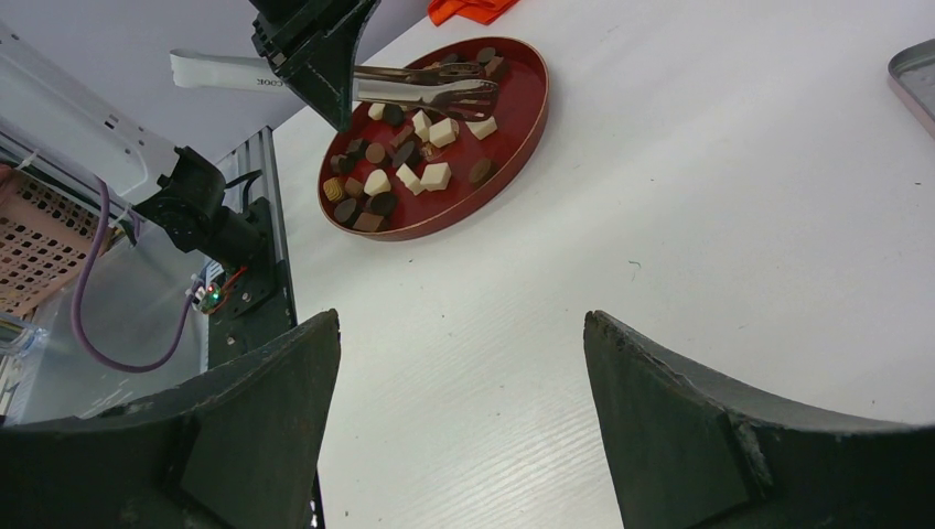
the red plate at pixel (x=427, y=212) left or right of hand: left
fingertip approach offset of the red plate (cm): 27.6
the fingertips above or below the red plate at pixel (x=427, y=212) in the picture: below
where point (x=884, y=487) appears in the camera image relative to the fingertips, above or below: below
